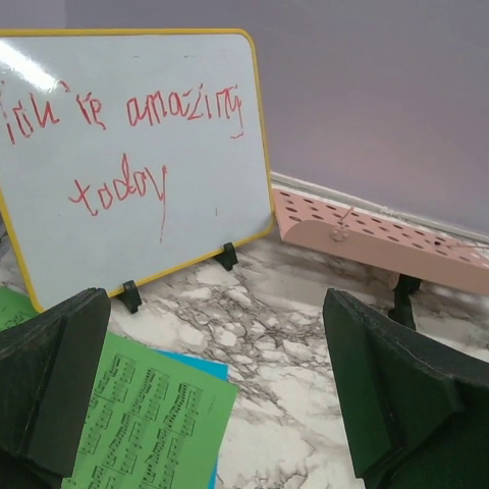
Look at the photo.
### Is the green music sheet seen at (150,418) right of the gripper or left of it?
Pretty sure it's left.

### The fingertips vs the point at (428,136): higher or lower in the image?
In the image, the fingertips appear lower than the point at (428,136).

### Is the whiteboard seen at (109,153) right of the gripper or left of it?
Pretty sure it's left.

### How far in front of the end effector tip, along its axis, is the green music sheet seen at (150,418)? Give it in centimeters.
The green music sheet seen at (150,418) is 4.5 cm ahead.

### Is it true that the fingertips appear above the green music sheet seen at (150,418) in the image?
Yes.

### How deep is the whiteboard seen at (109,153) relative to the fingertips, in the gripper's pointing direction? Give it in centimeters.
Approximately 27.6 cm.

